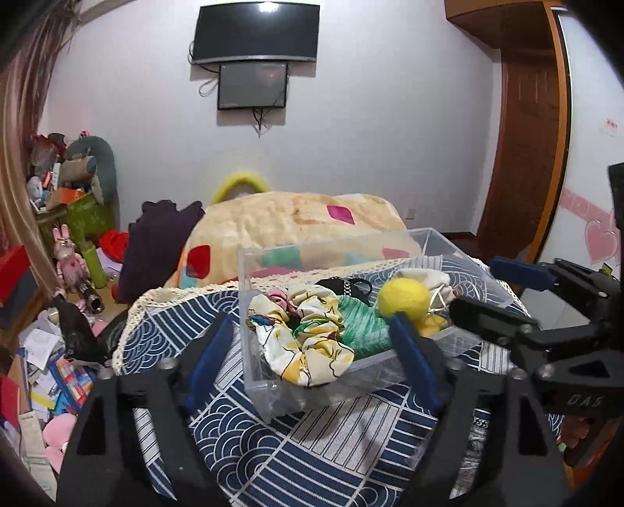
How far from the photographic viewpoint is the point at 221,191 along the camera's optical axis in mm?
1399

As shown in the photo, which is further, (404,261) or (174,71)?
(174,71)

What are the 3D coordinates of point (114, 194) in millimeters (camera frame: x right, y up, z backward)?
(-1300, 379, -1140)

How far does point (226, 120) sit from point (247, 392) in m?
1.468

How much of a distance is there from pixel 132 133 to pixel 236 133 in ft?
2.343

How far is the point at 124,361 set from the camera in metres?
0.194

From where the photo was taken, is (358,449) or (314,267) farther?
(314,267)

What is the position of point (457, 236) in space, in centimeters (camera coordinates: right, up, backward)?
(145.4, 16.0, -208.6)

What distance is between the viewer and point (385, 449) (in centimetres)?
13.8

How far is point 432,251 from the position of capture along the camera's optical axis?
0.304 metres

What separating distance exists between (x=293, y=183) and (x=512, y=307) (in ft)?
4.696

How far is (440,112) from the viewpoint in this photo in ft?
4.679

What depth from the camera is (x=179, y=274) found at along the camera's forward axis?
21.52 inches

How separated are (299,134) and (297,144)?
65 millimetres

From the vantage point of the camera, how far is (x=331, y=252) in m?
0.280

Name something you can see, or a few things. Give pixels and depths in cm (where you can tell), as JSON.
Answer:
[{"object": "white pouch", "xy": [429, 278], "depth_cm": 21.9}, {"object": "floral scrunchie", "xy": [307, 346], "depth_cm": 13.1}, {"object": "clear plastic box", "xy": [351, 386]}, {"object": "wooden door", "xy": [523, 156]}, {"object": "navy patterned cloth", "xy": [331, 441], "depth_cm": 15.0}, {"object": "blanket-covered mound", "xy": [296, 229], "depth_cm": 65.7}]

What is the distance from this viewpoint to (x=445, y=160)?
1.654 m
